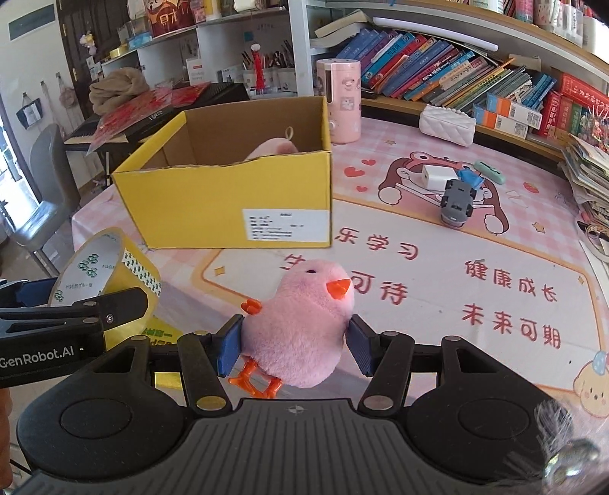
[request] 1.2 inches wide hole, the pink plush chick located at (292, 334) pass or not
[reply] No.
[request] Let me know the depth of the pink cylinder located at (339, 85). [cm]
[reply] 43.1 centimeters.
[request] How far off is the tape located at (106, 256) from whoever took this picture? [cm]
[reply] 17.8 centimeters.
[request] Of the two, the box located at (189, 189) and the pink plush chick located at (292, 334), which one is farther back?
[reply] The box.
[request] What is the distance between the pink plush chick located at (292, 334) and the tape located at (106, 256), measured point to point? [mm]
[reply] 156 millimeters.
